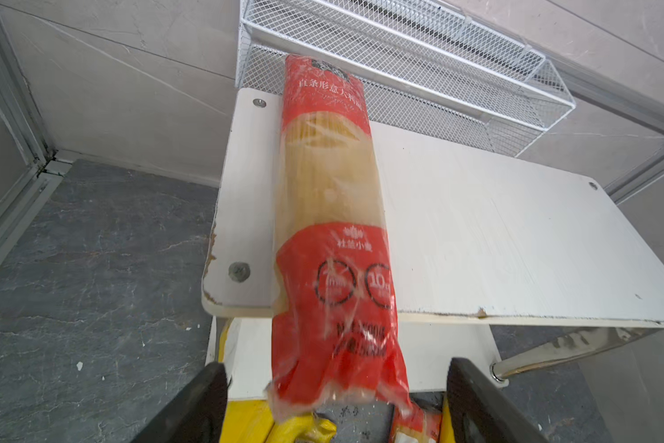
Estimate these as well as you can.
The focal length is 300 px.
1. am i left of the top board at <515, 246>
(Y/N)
Y
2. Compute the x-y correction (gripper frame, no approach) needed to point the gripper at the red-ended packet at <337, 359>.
0.1 cm right, 2.1 cm down
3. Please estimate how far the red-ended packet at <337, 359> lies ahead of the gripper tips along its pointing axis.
2.4 cm
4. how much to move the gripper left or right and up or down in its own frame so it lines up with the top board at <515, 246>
16.9 cm right, 6.6 cm down
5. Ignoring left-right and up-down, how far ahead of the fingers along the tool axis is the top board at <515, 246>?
17.3 cm
